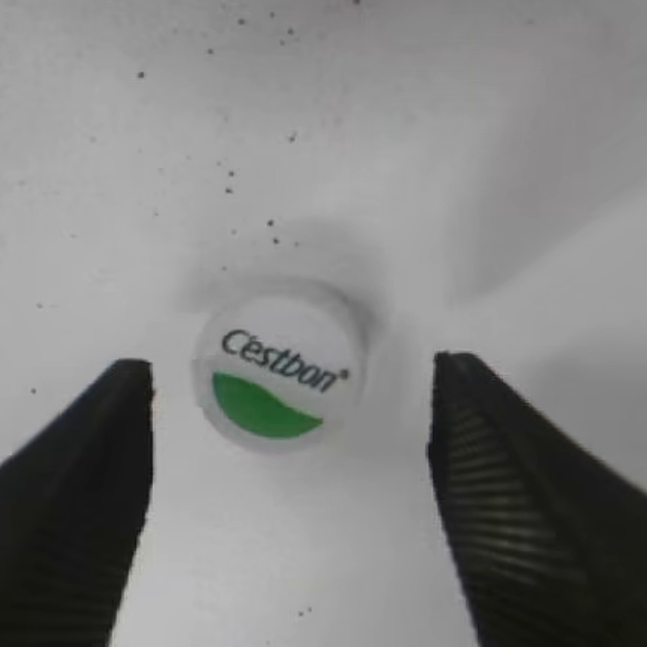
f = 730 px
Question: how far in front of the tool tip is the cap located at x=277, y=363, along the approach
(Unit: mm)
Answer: The along-axis distance from the fingertips to the cap located at x=277, y=363 works out to 12 mm.

